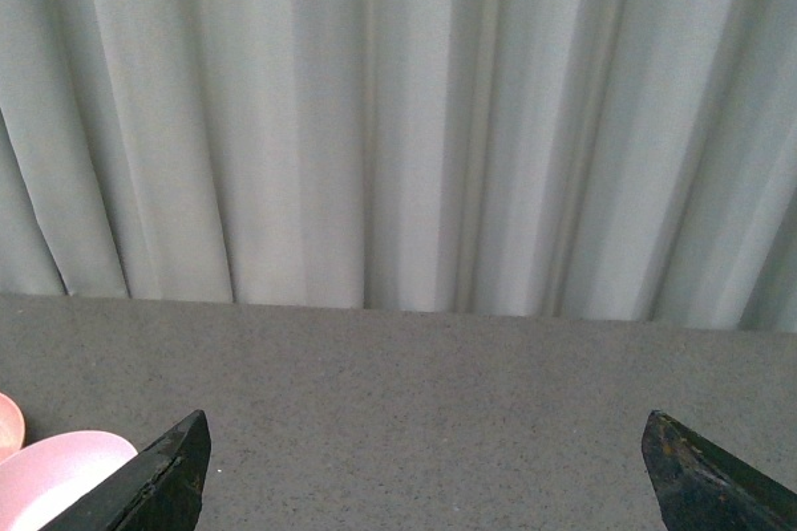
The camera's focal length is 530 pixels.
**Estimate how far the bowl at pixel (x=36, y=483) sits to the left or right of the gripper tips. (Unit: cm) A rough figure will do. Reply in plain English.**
The side offset from the fingertips to the bowl at pixel (x=36, y=483) works out to 28 cm left.

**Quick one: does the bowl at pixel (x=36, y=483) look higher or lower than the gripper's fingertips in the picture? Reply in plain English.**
In the picture, the bowl at pixel (x=36, y=483) appears lower than the gripper's fingertips.

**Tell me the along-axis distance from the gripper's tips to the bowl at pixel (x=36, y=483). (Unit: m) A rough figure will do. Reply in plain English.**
The along-axis distance from the fingertips to the bowl at pixel (x=36, y=483) works out to 0.22 m.

